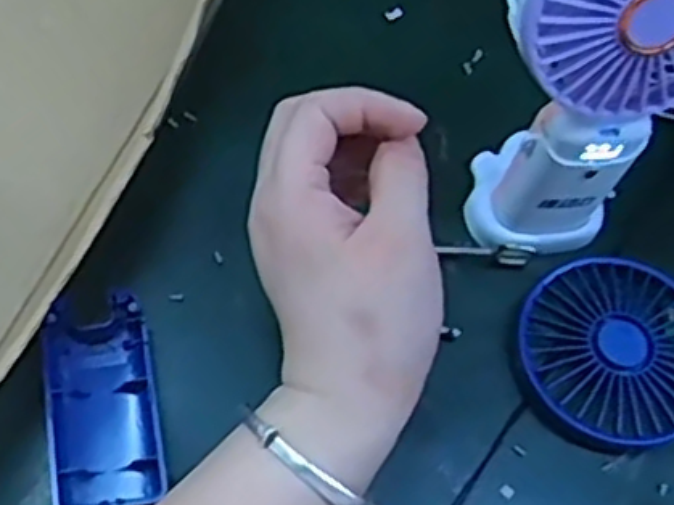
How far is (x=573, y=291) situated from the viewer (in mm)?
449

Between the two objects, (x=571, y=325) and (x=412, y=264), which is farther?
(x=571, y=325)

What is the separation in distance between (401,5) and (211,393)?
0.776 feet

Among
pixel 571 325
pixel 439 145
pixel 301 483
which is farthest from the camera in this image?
pixel 439 145

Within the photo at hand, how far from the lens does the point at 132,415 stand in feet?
1.314

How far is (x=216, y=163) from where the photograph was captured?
475mm

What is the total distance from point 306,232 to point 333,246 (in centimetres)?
1.1

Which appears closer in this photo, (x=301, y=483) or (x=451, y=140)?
(x=301, y=483)

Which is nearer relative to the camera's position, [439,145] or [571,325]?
[571,325]

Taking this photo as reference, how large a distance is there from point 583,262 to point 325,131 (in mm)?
158

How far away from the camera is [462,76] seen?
51.2cm

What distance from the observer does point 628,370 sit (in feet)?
1.424

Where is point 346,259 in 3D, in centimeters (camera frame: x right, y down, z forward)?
(0.3, 0.2, 33.8)

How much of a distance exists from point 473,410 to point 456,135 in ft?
0.465

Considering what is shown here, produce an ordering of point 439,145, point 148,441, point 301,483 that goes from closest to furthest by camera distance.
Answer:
1. point 301,483
2. point 148,441
3. point 439,145

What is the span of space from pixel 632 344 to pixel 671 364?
0.019 metres

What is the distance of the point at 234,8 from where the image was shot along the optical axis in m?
0.499

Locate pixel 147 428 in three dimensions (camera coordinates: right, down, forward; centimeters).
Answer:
(-7.9, 7.3, 39.9)

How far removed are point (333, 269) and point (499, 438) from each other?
0.137 metres

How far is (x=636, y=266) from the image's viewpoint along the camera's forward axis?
0.458 m

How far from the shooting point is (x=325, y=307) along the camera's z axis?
1.113 ft

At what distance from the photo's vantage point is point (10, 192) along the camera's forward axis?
45.2 cm

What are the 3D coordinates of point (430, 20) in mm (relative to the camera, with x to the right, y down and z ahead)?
(50, -124, 518)
